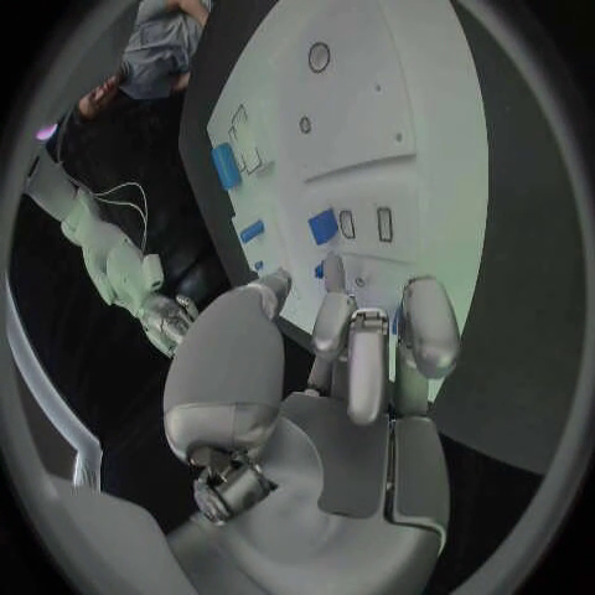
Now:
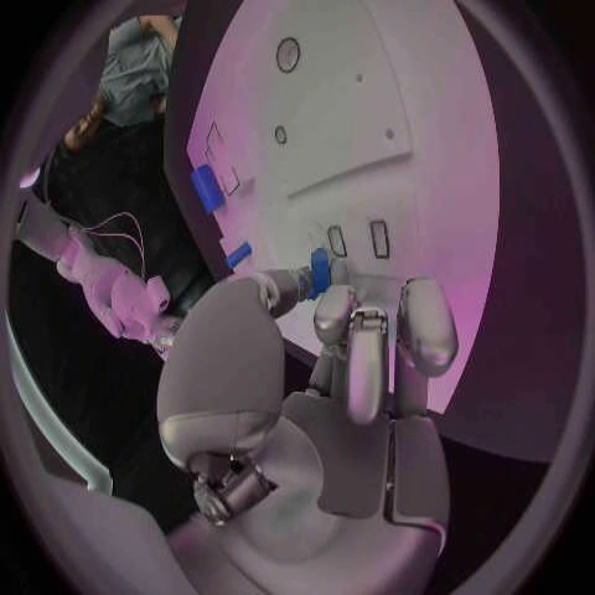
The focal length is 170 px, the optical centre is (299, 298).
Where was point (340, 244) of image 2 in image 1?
[349, 227]
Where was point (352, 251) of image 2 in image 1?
[360, 233]
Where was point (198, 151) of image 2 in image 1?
[221, 130]
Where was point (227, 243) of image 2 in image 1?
[239, 220]
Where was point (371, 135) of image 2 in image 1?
[383, 136]
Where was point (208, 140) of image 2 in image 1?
[234, 121]
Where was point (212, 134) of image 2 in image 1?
[239, 115]
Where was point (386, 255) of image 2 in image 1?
[389, 239]
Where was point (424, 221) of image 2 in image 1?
[423, 213]
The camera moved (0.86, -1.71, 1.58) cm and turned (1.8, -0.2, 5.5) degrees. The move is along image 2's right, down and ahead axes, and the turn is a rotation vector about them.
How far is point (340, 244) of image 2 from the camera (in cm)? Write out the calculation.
Match in image 1: (349, 227)
Lens distortion: too large to triangulate
Estimated depth: about 13.6 cm
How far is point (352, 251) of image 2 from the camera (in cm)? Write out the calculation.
Match in image 1: (360, 233)
Lens distortion: too large to triangulate
Estimated depth: about 13.1 cm
